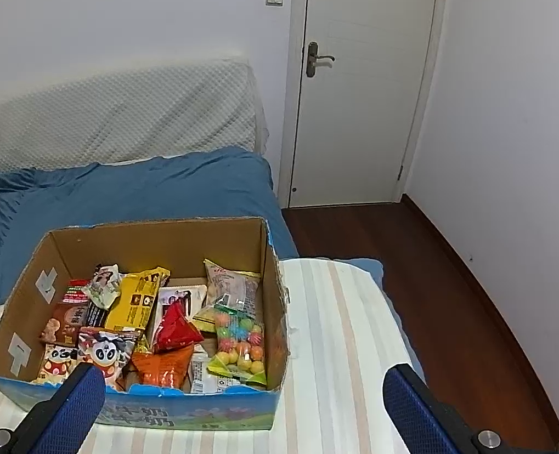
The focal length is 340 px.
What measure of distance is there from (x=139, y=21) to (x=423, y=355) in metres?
1.806

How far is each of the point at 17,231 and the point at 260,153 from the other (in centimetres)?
103.7

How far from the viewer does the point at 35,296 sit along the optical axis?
1.268 ft

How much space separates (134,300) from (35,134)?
1309 mm

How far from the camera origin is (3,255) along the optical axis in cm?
92.4

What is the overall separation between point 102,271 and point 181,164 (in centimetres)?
94.0

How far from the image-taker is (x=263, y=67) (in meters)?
1.185

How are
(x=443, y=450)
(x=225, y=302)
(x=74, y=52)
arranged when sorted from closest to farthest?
(x=443, y=450)
(x=225, y=302)
(x=74, y=52)

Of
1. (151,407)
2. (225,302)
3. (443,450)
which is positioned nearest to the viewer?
(443,450)

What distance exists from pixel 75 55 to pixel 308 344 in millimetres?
1365

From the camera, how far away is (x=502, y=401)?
3.819 feet

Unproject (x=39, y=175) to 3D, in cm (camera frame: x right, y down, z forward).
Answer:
(-110.3, -28.0, 127.8)

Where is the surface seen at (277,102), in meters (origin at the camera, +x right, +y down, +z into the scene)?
(-0.001, -0.498, 1.282)

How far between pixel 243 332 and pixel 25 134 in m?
1.484

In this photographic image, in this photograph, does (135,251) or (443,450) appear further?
(135,251)

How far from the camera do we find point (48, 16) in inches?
35.92

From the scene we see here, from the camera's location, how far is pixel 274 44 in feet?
3.714

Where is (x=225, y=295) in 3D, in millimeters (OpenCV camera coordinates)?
(-72, 91, 440)

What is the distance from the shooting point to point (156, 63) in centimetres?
114.5

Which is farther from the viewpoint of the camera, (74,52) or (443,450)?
(74,52)

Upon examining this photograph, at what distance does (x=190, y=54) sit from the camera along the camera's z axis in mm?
1137

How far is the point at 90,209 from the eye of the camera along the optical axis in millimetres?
1118
